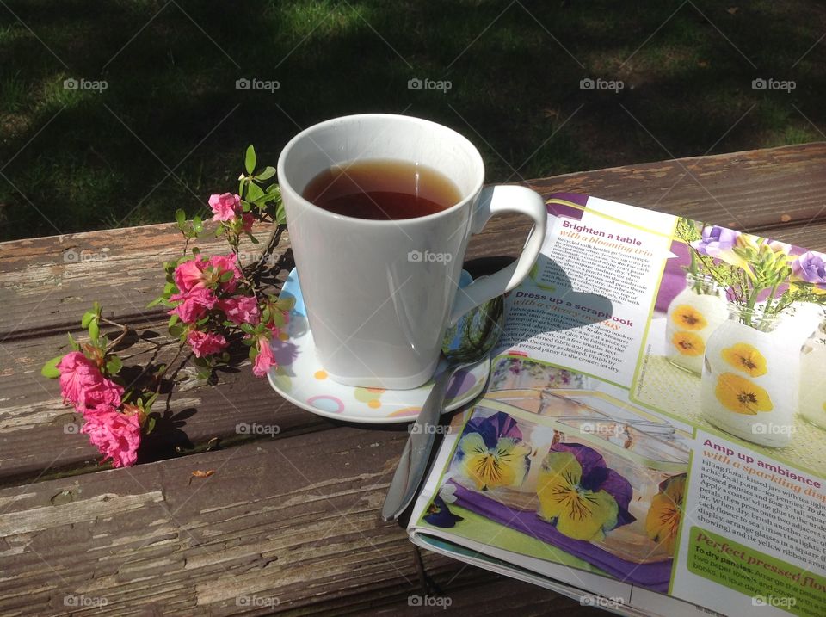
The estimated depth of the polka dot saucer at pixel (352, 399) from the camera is 16.0 inches.
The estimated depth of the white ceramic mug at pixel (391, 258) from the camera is 14.4 inches.
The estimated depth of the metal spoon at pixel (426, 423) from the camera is 15.3 inches.
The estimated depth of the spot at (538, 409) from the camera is 15.9 inches.
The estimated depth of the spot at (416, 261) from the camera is 14.6 inches.
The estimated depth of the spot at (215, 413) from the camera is 16.1 inches.
